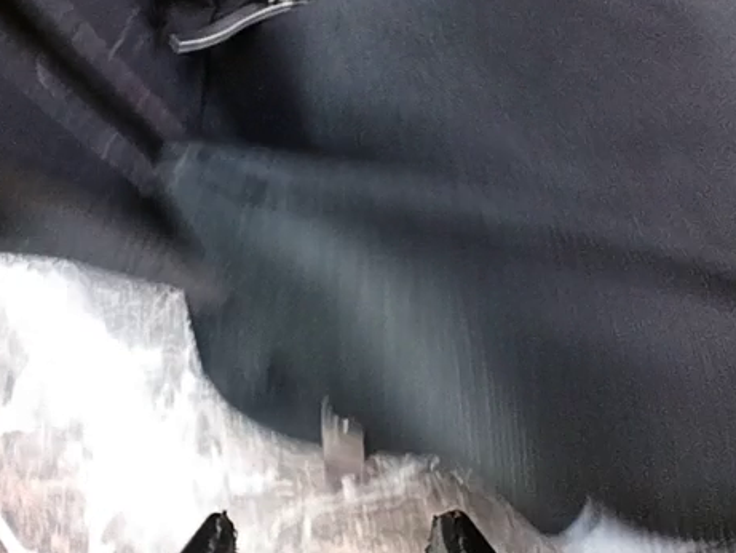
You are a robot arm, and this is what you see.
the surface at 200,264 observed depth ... 9 centimetres.
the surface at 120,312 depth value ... 17 centimetres.
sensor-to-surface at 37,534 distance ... 16 centimetres.
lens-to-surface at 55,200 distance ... 6 centimetres.
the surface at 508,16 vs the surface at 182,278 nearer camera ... The surface at 182,278.
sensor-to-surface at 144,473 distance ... 16 centimetres.
